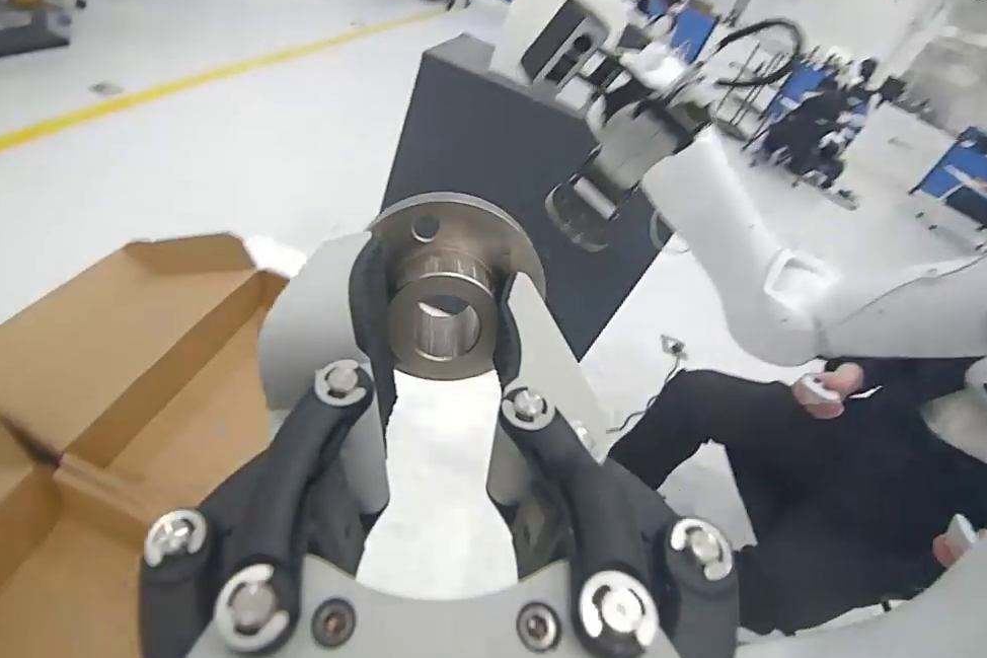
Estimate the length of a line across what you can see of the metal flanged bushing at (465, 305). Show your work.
True size ≈ 5.1 cm
Endpoints: (446, 192), (478, 374)
Size in the image = sqrt((478 - 446)^2 + (374 - 192)^2) = 185 px
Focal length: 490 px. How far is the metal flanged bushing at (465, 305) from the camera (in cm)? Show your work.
Depth = focal length * true size / size in the image = 490 * 5.1 / 185 = 13.5 cm
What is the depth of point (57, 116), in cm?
206.1
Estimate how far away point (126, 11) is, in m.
3.15
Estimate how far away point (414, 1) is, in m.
6.04
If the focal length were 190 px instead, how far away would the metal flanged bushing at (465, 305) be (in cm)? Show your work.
Depth = focal length * true size / size in the image = 190 * 5.1 / 185 = 5.2 cm
